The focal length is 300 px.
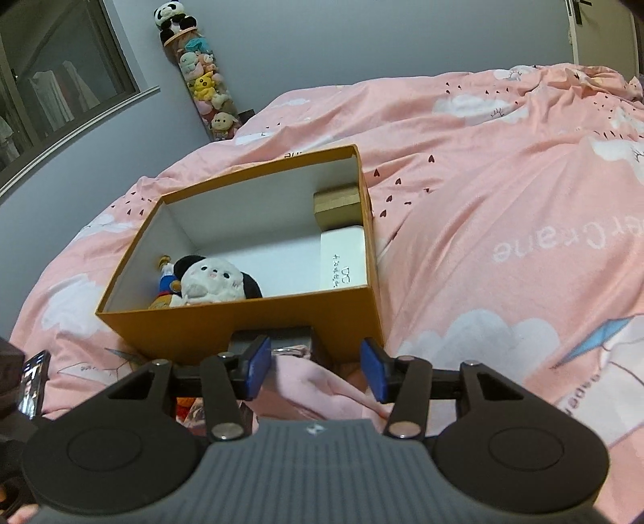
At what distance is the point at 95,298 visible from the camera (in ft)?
1.03

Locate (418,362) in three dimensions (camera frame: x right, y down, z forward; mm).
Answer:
(34, 31, 94)

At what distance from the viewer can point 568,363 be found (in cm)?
10.1

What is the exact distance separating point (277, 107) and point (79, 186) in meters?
1.03

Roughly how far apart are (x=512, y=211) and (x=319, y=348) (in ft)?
0.62

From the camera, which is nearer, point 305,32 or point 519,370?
point 519,370

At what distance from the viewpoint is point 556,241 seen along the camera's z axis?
0.14m

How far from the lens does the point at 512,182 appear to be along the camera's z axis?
0.24m

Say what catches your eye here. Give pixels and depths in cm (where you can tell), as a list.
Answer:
- plush (213, 282): 31.3 cm
- white box (344, 258): 33.0 cm
- brown box (338, 202): 34.8 cm
- pouch (318, 387)
- open orange box (242, 327): 24.2 cm

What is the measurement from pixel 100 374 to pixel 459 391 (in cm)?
34.6

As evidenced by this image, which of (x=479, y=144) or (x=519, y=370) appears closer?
(x=519, y=370)

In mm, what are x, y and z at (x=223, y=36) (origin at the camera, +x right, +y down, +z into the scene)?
(-610, -1542, 1471)

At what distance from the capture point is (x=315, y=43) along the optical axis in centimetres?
146.0

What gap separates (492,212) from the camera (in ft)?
0.72

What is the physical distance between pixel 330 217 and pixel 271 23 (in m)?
1.82

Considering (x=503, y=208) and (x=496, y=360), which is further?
(x=503, y=208)

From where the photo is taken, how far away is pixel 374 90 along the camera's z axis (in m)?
0.58

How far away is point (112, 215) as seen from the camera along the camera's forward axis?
56.9 centimetres
